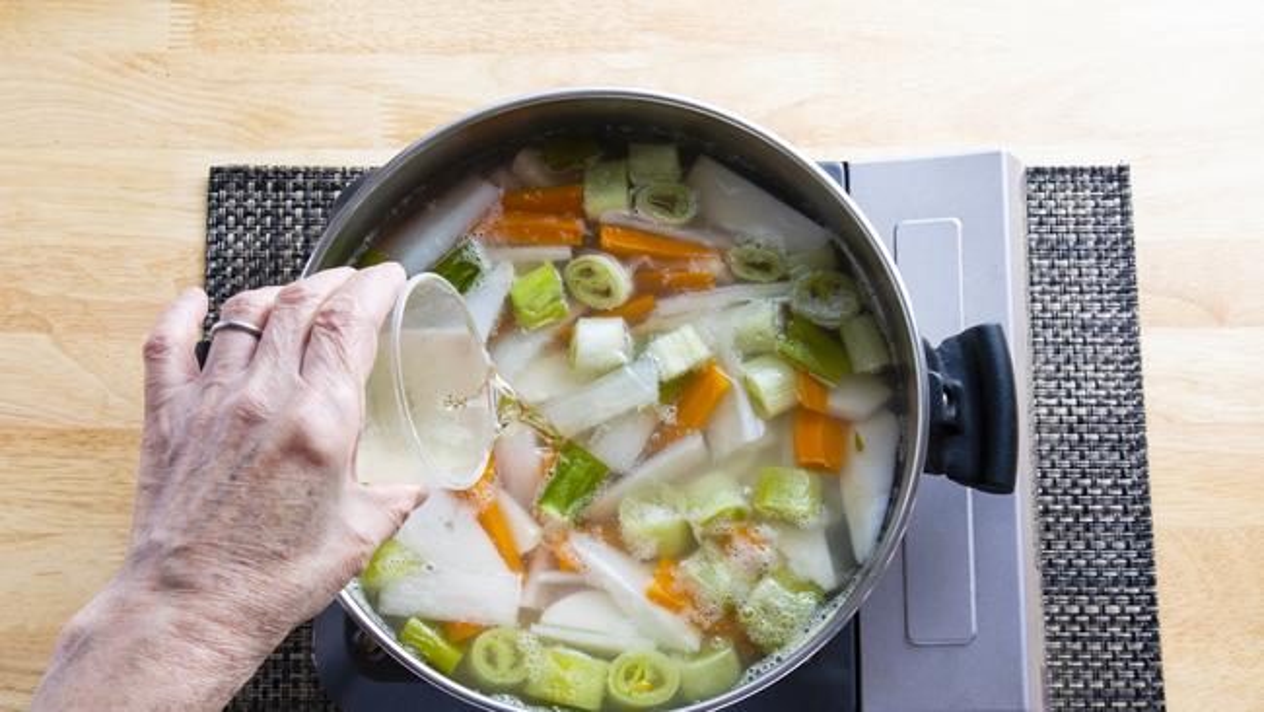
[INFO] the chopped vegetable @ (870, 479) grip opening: 20 mm
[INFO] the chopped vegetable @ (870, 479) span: 61 mm
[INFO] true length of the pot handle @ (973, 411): 61 mm
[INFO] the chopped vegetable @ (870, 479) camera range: 777 mm
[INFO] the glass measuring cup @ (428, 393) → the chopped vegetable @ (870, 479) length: 189 mm
